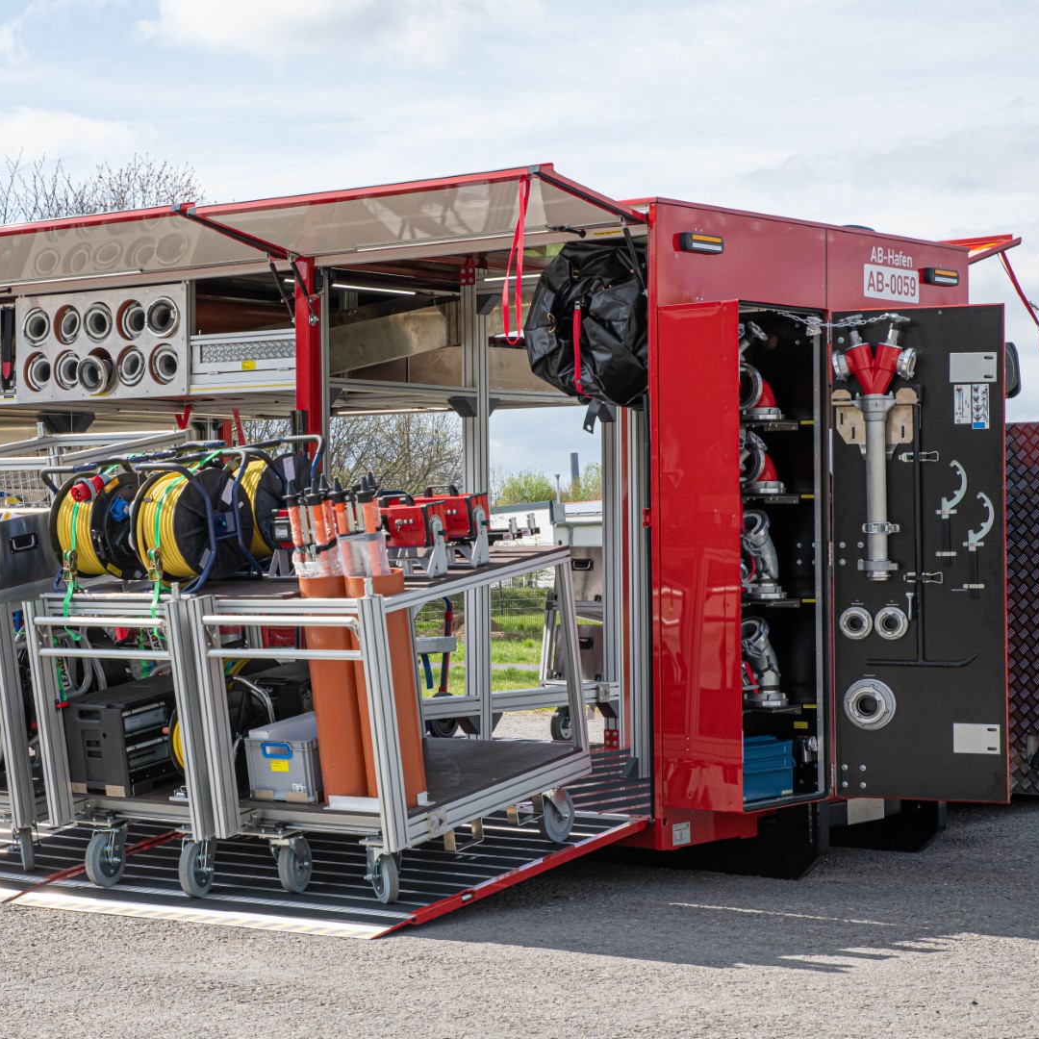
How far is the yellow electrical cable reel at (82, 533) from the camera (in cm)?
650.4
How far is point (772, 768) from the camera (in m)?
7.012
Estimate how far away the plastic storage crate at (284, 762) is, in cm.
609.8
